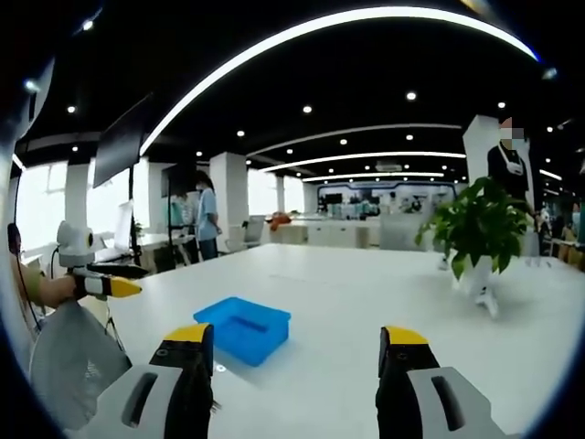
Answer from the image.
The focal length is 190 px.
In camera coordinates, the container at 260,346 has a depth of 26 cm.
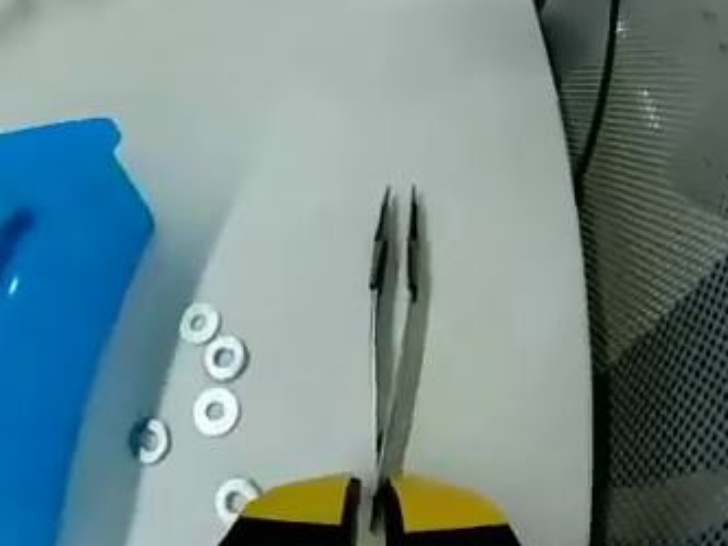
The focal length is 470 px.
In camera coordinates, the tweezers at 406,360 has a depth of 14 cm.
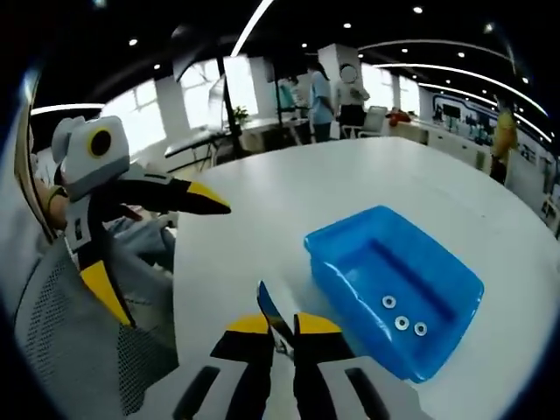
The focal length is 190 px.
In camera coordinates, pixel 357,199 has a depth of 33 cm.
